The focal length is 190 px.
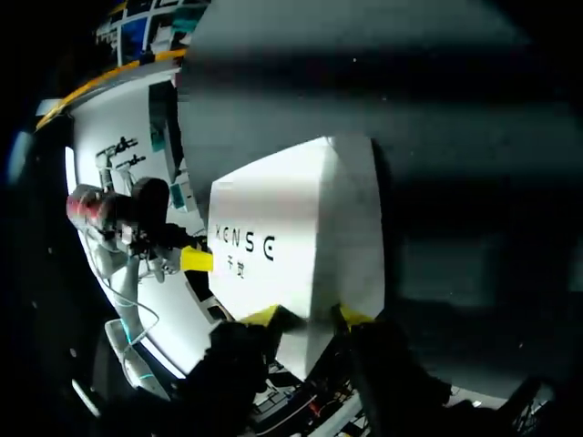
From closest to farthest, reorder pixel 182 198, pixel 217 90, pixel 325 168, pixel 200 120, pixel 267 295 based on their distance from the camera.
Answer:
pixel 325 168 < pixel 267 295 < pixel 217 90 < pixel 200 120 < pixel 182 198

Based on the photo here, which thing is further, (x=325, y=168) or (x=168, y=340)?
(x=168, y=340)

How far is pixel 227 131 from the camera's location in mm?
247

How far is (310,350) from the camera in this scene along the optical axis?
92 mm

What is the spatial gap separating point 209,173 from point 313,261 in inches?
15.60

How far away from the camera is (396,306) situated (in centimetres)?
14.1

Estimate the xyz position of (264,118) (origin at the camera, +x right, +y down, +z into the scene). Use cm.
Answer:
(-4.3, -12.2, 17.3)

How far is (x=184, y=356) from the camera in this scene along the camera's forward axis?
99.43 inches

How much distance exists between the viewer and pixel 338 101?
0.109 m

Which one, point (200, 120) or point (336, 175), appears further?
point (200, 120)

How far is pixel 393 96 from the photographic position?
0.266ft

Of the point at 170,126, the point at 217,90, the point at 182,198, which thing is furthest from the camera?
the point at 182,198

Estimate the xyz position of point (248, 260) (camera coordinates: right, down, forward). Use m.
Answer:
(-0.041, 0.020, 0.134)

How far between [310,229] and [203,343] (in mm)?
3988

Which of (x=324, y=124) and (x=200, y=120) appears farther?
(x=200, y=120)

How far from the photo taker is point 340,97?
10.7cm

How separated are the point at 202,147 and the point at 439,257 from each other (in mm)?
476

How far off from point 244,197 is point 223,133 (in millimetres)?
199

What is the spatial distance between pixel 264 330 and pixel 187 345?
12.783ft

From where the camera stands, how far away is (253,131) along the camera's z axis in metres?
0.197

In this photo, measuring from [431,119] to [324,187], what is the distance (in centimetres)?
7.3

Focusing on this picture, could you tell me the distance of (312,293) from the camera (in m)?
0.088

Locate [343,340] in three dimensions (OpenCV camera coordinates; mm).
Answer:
(18, 48, 76)
